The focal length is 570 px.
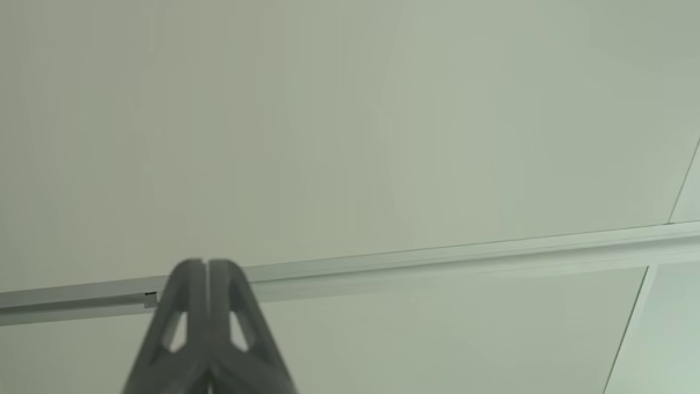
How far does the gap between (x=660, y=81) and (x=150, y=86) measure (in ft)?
1.569

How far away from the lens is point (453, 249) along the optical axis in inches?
25.72

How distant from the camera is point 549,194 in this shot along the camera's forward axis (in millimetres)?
642

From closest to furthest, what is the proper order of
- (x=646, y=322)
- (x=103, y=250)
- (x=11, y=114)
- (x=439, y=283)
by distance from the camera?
(x=11, y=114) → (x=103, y=250) → (x=439, y=283) → (x=646, y=322)

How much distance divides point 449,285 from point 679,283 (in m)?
0.283

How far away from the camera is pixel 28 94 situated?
1.599 feet

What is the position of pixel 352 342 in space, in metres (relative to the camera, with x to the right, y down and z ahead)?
(0.002, 0.174, 0.703)

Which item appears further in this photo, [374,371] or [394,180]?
[374,371]

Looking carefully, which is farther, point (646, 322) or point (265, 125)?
point (646, 322)

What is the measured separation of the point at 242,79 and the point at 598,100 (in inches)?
13.23

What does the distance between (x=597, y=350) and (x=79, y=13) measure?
0.732m

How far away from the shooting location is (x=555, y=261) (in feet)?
2.293

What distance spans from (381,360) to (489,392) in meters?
0.167

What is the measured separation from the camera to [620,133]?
24.77 inches

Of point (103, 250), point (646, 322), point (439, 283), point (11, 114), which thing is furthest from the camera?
point (646, 322)

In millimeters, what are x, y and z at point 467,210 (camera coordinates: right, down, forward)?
(116, 15, 627)

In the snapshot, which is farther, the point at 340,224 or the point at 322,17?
the point at 340,224

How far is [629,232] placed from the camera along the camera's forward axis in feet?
2.294

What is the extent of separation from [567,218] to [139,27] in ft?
1.565

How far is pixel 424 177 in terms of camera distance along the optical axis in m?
0.599

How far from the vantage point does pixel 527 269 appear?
0.695 metres

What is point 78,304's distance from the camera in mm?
621

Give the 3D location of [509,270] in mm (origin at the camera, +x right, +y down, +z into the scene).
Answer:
(170, 82, 688)
